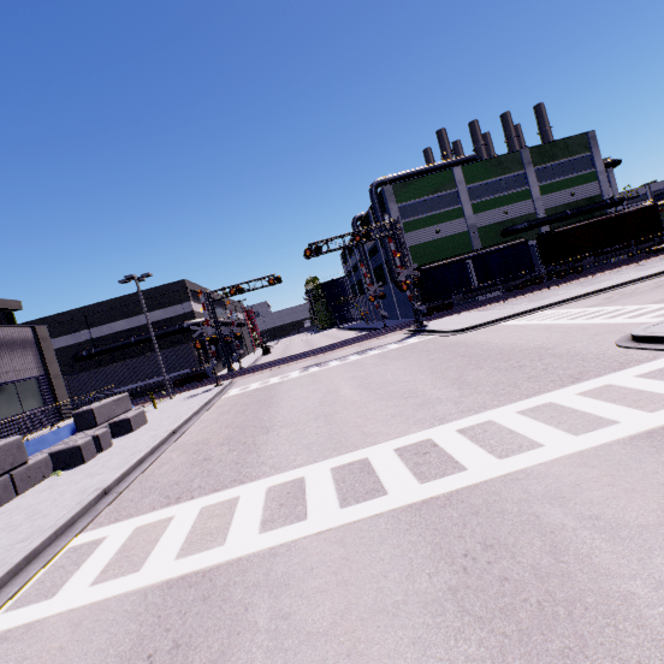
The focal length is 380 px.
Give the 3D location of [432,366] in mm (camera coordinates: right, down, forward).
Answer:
(4115, 1428, 16029)

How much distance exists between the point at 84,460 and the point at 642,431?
1674cm

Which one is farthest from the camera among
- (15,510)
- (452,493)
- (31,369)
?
(31,369)

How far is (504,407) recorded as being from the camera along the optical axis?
29.7 ft

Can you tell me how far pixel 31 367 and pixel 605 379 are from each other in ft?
74.4

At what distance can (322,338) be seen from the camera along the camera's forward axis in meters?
62.4

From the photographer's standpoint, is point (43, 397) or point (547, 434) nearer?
point (547, 434)

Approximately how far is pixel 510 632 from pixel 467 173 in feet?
153

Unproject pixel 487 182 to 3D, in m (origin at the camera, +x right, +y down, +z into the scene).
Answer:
(17.25, -16.61, 43.64)

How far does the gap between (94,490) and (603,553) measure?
1139cm

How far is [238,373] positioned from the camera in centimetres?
3458

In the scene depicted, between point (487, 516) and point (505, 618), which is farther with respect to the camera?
point (487, 516)

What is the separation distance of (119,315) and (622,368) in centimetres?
4262

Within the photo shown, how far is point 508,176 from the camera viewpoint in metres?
43.9

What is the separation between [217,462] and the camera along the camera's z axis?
35.4 feet

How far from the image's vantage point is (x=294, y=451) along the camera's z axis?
992cm

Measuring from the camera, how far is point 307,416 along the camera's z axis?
43.5 ft

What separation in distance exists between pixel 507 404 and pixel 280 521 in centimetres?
585

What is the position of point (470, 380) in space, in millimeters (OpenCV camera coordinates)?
(4312, 1530, 12166)

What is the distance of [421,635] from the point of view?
3.63m

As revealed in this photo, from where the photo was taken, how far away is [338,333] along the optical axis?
63.7 metres

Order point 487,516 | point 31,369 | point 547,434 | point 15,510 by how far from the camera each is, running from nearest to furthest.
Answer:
point 487,516 < point 547,434 < point 15,510 < point 31,369

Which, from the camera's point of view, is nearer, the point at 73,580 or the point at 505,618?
the point at 505,618
